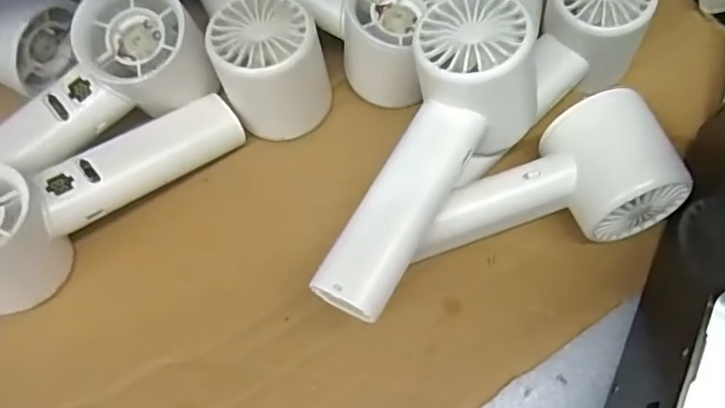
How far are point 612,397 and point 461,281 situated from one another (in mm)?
92

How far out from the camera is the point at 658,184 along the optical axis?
0.257m

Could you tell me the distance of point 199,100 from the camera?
332 mm

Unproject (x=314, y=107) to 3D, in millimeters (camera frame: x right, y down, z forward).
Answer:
(-26, -54, 339)

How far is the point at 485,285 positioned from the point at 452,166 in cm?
6.8

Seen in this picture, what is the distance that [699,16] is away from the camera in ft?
1.170

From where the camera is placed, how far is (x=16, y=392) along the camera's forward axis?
0.279 meters

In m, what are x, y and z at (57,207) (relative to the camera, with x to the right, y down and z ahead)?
(-0.144, 0.003, 0.291)

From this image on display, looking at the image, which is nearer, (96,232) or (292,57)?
(292,57)

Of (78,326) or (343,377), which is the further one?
(78,326)

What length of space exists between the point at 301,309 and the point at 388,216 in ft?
0.253

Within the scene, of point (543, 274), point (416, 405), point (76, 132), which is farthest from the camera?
point (76, 132)

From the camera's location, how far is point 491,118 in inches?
10.70

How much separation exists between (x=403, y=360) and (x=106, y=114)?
0.663 ft

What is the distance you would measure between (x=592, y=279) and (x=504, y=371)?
0.069 m

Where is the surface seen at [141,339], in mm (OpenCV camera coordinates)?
(-109, 68, 294)

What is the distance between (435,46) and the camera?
26.2 cm

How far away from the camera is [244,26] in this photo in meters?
0.308

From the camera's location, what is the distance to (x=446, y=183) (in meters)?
0.261

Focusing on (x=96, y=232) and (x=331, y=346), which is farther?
(x=96, y=232)

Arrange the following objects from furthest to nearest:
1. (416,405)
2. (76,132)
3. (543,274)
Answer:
(76,132)
(543,274)
(416,405)

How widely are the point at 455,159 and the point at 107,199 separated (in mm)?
175

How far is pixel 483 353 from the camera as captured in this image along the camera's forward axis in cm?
26.7
